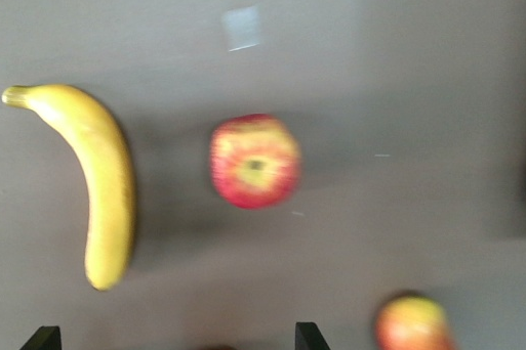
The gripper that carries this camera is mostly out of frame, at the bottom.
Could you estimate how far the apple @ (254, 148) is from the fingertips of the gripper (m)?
0.157 metres

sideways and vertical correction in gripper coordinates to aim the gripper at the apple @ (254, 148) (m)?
0.045 metres to the right, then 0.076 metres up

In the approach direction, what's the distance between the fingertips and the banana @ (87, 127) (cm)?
15.6 centimetres

